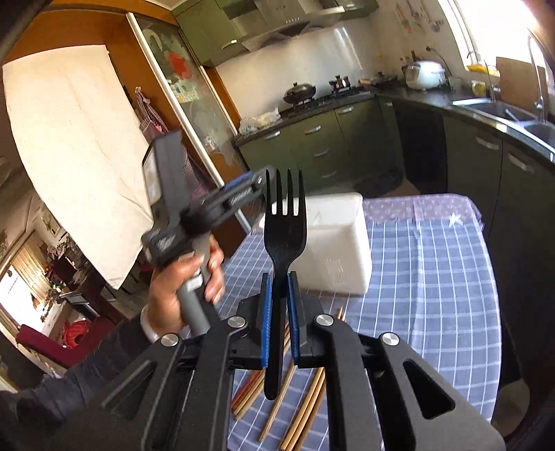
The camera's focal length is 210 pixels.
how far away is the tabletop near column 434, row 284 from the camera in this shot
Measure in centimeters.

The depth is 26.3 centimeters.

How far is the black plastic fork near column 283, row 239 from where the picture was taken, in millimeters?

It's roughly 129 millimeters from the lens.

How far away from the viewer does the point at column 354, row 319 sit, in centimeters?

I'd estimate 29.2 centimeters.

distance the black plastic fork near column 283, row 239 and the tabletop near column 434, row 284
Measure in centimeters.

About 29.3 centimeters apart.

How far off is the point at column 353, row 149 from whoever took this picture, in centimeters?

The point at column 353, row 149 sits about 169.1 centimeters away.

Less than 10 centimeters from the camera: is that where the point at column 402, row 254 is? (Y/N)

N.

